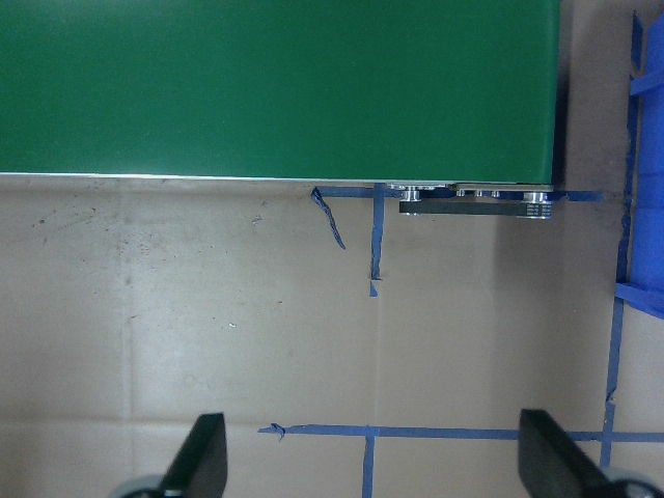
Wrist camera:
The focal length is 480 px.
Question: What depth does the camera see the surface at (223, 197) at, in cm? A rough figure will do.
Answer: 47 cm.

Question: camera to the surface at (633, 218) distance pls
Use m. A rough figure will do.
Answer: 0.46 m.

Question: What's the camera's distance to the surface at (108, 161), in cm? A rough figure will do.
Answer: 40 cm.

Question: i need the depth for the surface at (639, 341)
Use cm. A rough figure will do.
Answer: 47 cm.

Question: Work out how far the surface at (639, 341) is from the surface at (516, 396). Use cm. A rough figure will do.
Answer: 13 cm.

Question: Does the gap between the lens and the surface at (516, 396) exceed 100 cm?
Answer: No.

